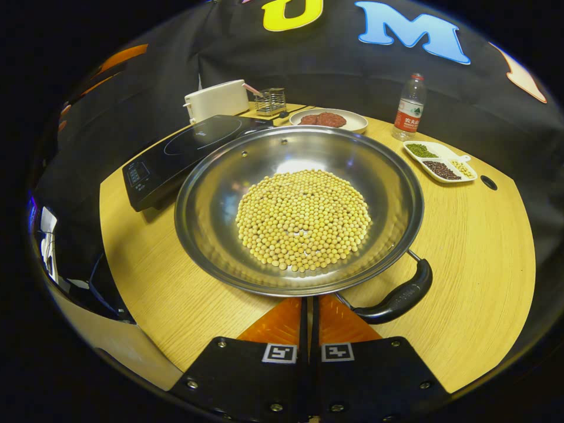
real distance the pot at (299, 208) to the induction cooktop at (181, 150):
29 cm
camera range to the pot at (299, 208):
23 cm
distance from the surface at (405, 123) to the surface at (355, 101):
24 cm
distance camera to the induction cooktop at (181, 150):
33 cm
3D dist the surface at (254, 302) to the surface at (378, 95):
67 cm
which nearer the surface at (355, 101) or the surface at (405, 123):
The surface at (405, 123)
distance camera to the surface at (298, 91):
60 cm
